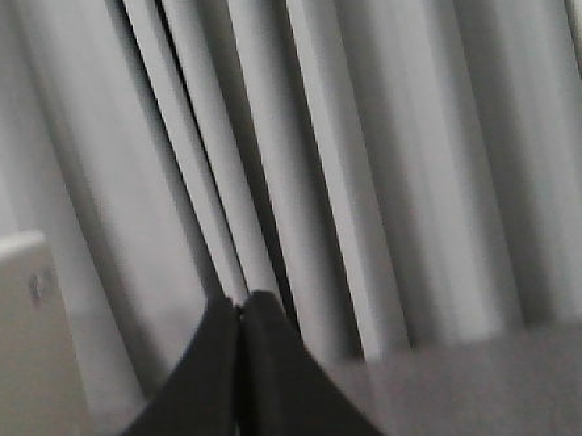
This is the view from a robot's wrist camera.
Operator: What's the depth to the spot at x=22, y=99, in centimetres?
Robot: 64.0
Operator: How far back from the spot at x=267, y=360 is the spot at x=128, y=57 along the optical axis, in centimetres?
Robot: 56.5
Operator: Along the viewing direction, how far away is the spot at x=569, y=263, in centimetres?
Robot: 69.5
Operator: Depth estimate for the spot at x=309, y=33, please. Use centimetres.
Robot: 65.1
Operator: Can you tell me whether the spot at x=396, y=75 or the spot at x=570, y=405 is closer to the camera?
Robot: spot at x=570, y=405
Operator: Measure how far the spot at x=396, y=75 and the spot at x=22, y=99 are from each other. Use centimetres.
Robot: 38.8
